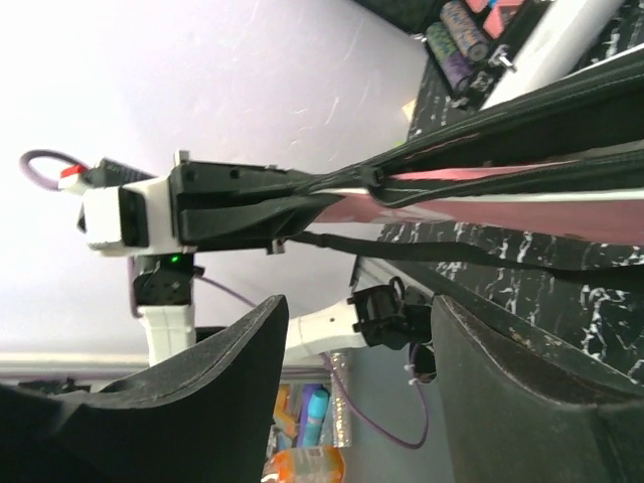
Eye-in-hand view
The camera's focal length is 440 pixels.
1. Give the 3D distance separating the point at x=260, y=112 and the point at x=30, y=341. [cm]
57.7 centimeters
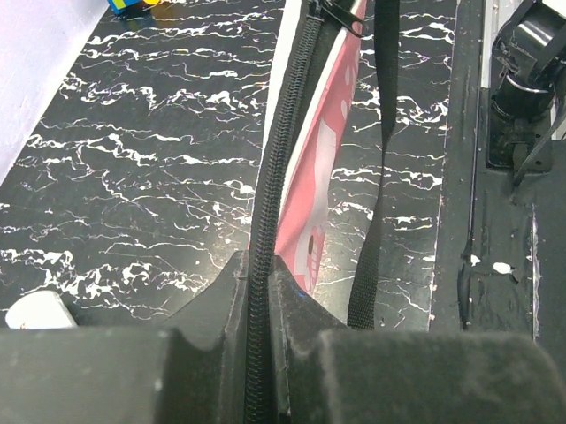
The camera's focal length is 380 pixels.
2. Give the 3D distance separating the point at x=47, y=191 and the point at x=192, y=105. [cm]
27.9 centimeters
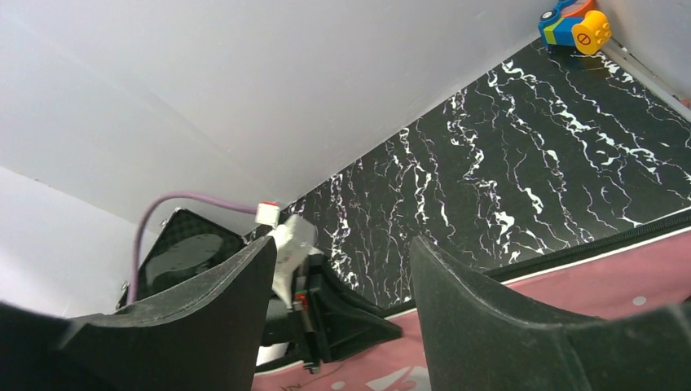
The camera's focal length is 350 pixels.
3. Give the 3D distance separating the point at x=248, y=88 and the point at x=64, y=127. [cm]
44.7 centimeters
